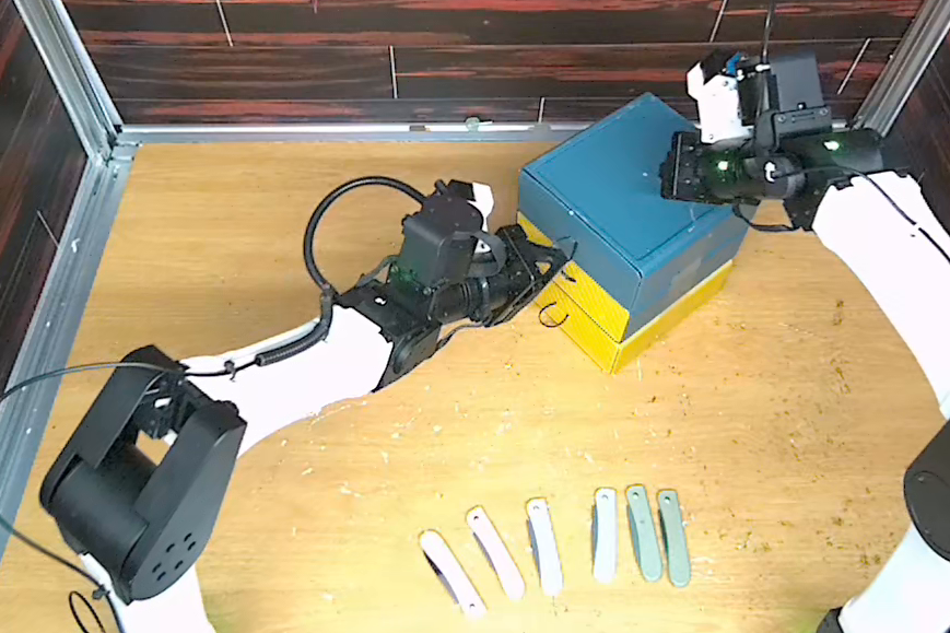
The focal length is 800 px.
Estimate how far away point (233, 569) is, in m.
0.84
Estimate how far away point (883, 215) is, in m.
0.56
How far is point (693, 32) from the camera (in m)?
1.11
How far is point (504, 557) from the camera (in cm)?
84.0
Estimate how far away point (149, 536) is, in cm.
46.3
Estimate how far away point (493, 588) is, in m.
0.82
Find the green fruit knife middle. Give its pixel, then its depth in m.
(640, 520), 0.859 m
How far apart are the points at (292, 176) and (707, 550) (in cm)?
73.4
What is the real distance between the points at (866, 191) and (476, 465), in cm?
52.6
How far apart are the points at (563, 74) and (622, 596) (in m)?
0.71
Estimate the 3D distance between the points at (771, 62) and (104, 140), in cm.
99.4
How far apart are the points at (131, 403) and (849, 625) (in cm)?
59.0
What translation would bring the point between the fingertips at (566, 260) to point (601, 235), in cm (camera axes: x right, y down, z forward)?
3.2, -2.8, -2.6
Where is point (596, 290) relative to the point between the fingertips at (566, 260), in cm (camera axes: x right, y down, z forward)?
3.6, 3.4, 2.3
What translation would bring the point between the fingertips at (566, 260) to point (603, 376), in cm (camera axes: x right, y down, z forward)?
6.2, 14.7, 11.6
